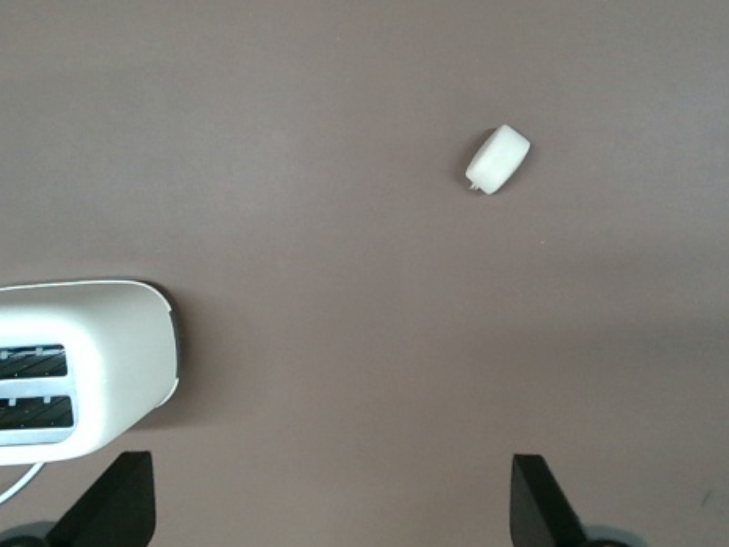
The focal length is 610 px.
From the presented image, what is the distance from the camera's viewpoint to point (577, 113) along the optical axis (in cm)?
58.7

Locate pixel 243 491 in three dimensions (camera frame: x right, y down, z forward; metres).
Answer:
(-0.127, 0.230, 0.645)

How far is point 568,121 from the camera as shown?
0.59 m

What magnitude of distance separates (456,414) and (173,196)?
36.4 centimetres

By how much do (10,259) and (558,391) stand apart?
58.2 cm

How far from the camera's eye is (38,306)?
0.49 meters

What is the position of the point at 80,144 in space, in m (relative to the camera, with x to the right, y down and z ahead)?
(-0.289, -0.131, 0.616)

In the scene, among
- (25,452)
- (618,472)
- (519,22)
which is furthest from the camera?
(618,472)

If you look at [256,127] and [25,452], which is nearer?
[25,452]

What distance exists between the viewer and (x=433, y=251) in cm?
60.8

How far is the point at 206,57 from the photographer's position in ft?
1.97

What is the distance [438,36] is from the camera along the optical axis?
0.59 m

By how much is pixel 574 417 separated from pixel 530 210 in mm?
215

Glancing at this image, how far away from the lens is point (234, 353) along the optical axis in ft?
2.07

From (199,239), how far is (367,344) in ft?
0.66

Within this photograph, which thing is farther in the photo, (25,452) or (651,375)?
(651,375)

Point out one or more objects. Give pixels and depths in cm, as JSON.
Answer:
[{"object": "bun", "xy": [497, 162], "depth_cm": 56.1}, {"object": "cream two-slot toaster", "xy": [14, 387], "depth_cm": 50.7}]

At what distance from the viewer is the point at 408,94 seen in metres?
0.59
